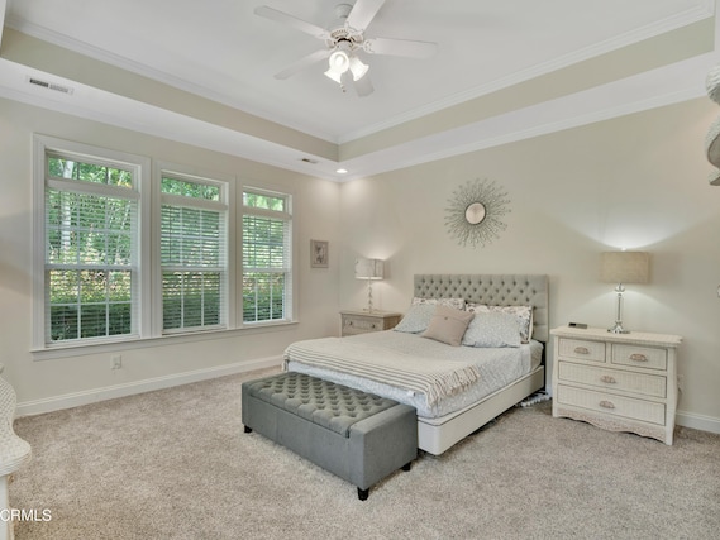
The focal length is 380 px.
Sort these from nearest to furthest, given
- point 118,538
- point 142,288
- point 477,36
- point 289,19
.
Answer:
1. point 118,538
2. point 289,19
3. point 477,36
4. point 142,288

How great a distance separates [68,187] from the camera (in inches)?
134

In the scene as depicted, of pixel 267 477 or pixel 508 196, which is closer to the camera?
pixel 267 477

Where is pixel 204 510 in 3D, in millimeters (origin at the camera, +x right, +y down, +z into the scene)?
(-842, 1297, 1989)

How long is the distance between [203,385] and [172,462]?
5.67ft

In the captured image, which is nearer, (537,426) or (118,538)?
(118,538)

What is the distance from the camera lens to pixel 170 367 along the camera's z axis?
4057 mm

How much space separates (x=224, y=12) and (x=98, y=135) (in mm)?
1924

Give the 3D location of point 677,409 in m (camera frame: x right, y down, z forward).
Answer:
(2.66, 1.17, 3.29)

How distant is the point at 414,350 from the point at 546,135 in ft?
8.59

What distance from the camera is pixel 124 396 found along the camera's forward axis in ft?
12.1

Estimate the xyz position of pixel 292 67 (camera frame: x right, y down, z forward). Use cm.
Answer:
(-50, -148, 273)

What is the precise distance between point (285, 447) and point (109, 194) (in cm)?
298

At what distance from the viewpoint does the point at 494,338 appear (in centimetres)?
359

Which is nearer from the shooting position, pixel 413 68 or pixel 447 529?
pixel 447 529

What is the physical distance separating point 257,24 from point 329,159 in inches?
89.6

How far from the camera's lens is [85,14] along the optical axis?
2547 millimetres

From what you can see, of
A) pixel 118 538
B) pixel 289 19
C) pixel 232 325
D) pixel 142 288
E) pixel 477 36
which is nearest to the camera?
pixel 118 538

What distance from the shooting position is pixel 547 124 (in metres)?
3.92

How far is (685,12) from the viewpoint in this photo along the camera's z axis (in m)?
2.67

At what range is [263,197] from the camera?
5038mm

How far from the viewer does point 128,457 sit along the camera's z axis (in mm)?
2512

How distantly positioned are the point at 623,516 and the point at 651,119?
316cm
